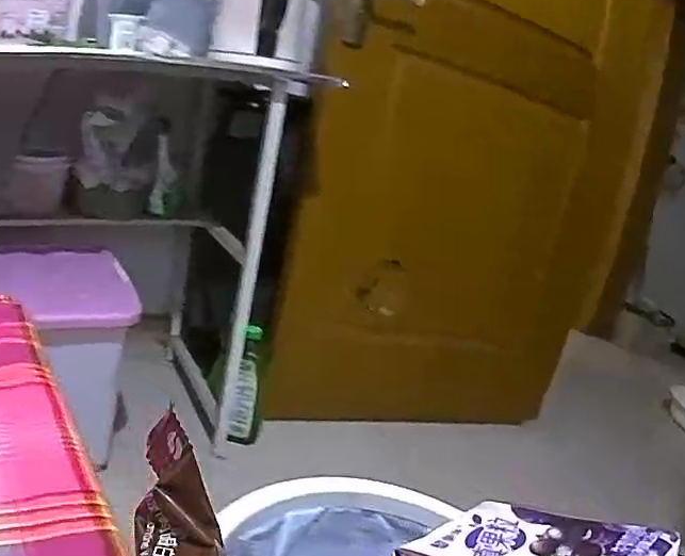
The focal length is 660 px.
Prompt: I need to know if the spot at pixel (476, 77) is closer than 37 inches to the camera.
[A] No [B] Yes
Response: [A]

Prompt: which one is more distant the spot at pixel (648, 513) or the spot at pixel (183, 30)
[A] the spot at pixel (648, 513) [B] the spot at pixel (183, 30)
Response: [A]

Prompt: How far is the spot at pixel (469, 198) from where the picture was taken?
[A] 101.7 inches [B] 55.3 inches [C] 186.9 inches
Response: [B]

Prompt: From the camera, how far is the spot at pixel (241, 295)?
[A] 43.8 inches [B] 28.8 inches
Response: [A]

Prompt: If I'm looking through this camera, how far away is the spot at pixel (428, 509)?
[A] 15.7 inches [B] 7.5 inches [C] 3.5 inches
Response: [A]

